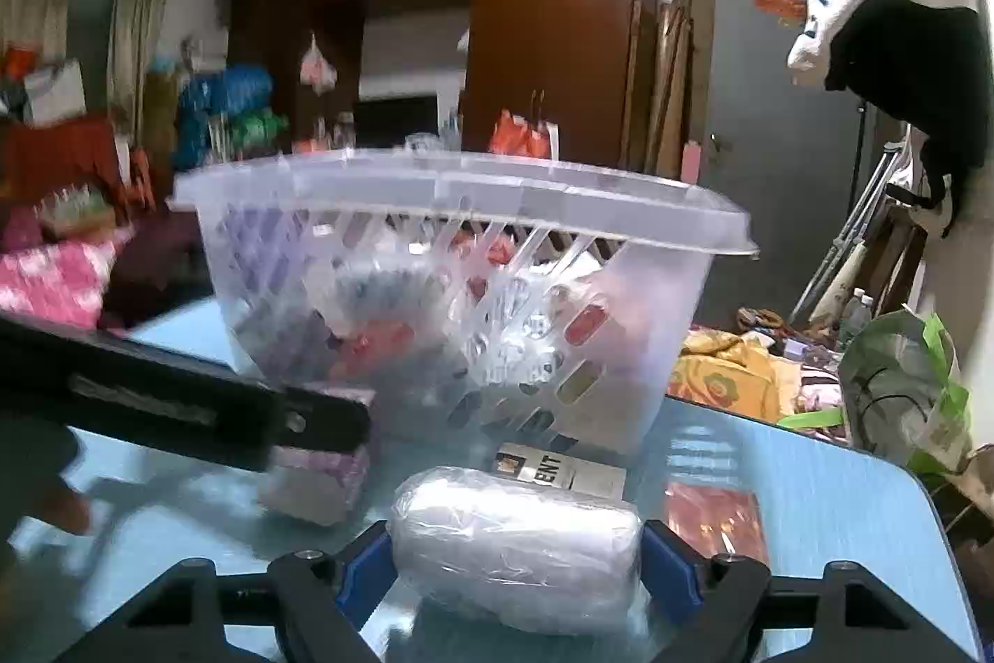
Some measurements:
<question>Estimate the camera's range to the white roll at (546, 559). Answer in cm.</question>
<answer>Roughly 12.0 cm.</answer>
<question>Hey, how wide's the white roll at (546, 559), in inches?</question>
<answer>Roughly 1.4 in.</answer>
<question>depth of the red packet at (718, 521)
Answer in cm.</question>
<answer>Roughly 18.4 cm.</answer>
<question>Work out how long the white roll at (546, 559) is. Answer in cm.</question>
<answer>Roughly 6.3 cm.</answer>
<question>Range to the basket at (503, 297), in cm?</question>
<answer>Roughly 20.5 cm.</answer>
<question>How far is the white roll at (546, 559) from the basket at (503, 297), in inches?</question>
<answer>Roughly 4.6 in.</answer>
